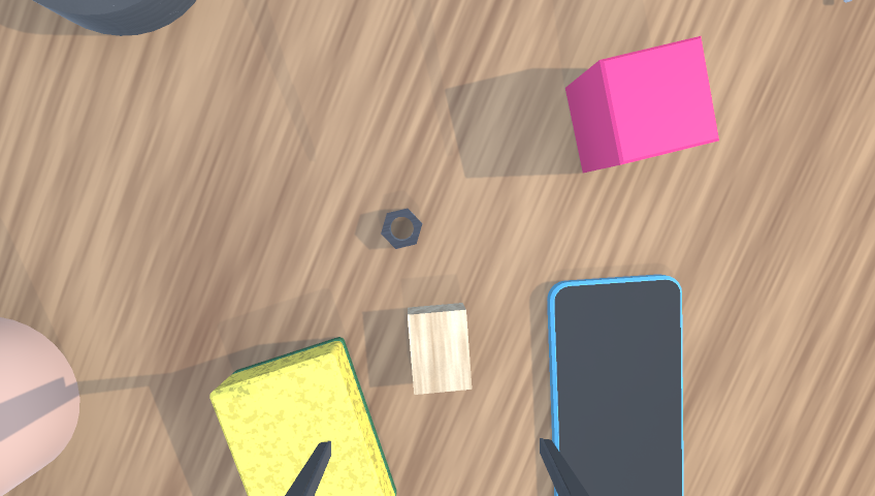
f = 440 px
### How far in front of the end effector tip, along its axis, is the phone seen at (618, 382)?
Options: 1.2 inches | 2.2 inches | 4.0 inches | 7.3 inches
4.0 inches

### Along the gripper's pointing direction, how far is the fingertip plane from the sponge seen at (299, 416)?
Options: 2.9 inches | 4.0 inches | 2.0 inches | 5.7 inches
2.9 inches

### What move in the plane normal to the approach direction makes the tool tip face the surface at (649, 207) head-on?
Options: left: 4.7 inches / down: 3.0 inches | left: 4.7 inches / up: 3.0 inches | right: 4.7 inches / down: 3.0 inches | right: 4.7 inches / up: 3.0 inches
right: 4.7 inches / up: 3.0 inches

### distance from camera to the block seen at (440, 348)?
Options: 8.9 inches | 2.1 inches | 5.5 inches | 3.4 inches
8.9 inches

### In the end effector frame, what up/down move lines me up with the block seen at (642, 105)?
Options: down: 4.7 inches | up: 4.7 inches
up: 4.7 inches

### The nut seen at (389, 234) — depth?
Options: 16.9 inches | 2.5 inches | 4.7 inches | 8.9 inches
8.9 inches

